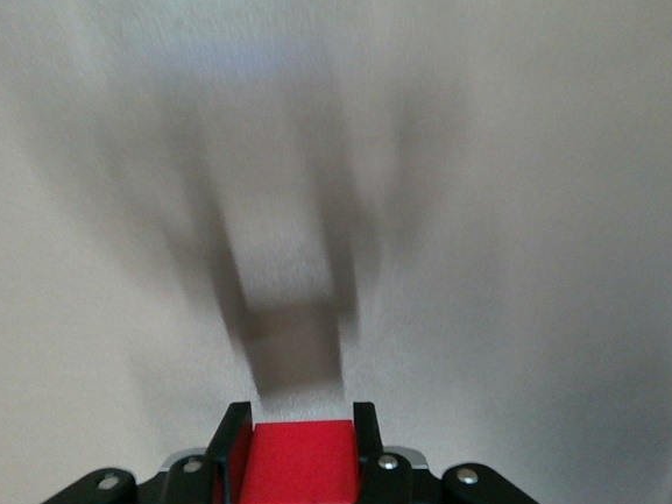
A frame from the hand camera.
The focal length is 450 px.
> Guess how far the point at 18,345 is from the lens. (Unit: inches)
6.4 in
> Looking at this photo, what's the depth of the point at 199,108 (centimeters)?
14.2 cm
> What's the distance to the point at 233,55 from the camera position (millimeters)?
138 mm
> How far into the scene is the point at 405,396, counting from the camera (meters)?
0.193 m
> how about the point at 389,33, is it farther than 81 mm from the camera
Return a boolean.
true
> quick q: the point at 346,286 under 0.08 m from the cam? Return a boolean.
false
